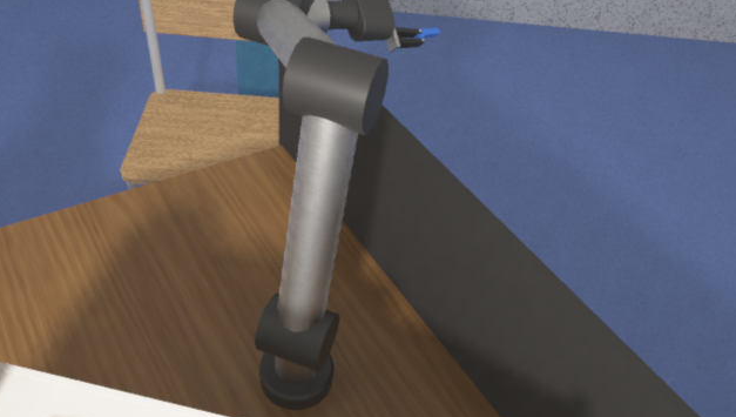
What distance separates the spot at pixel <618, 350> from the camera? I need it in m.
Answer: The z-distance from the camera to the spot at pixel <618, 350> is 0.670 m.
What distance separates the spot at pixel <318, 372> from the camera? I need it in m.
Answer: The z-distance from the camera to the spot at pixel <318, 372> is 0.890 m.
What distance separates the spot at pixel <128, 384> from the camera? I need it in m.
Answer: The z-distance from the camera to the spot at pixel <128, 384> is 0.888 m.
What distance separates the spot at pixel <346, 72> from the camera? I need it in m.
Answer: The z-distance from the camera to the spot at pixel <346, 72> is 0.629 m.
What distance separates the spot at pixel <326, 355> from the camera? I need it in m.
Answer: The z-distance from the camera to the spot at pixel <326, 355> is 0.849 m.
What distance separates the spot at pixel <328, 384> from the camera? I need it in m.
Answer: The z-distance from the camera to the spot at pixel <328, 384> is 0.882 m.
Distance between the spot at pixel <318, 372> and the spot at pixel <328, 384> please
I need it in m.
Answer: Going straight from the spot at pixel <318, 372> to the spot at pixel <328, 384> covers 0.021 m.
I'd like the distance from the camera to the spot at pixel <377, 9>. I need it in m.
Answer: From where the picture was taken, the spot at pixel <377, 9> is about 0.957 m away.
